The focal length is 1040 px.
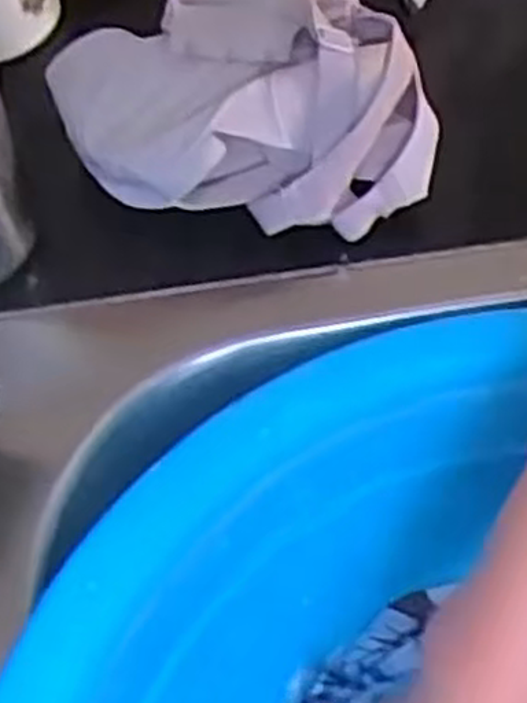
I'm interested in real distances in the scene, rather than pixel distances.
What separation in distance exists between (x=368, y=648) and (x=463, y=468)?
0.368ft

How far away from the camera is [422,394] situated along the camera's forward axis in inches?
17.01

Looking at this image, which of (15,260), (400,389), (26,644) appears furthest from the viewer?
(15,260)

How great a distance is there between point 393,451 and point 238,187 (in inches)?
5.32

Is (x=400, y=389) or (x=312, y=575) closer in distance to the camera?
(x=400, y=389)

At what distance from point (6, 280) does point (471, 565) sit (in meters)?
0.261

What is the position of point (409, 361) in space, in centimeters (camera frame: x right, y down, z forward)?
(6.1, 0.4, 42.8)

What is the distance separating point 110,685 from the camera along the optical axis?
1.284ft

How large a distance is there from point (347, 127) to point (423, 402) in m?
0.123

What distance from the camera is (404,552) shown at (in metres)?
0.490

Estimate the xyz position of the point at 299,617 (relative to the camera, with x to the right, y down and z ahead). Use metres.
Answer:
(0.017, 0.125, 0.484)

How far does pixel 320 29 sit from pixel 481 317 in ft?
0.461

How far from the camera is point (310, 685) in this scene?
500 mm

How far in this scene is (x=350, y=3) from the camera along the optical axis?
459 mm

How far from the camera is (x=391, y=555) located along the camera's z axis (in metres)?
0.489

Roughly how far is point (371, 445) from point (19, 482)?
0.487 ft

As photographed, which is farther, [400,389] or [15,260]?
[15,260]

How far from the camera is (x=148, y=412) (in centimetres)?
43.5

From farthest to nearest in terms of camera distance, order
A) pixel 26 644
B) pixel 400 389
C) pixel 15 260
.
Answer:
pixel 15 260 → pixel 400 389 → pixel 26 644

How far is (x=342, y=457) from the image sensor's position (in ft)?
1.431

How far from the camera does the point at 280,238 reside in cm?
46.9

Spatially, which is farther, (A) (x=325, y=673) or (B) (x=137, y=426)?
(A) (x=325, y=673)

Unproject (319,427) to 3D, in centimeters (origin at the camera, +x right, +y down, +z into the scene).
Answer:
(2.3, 3.1, 42.0)
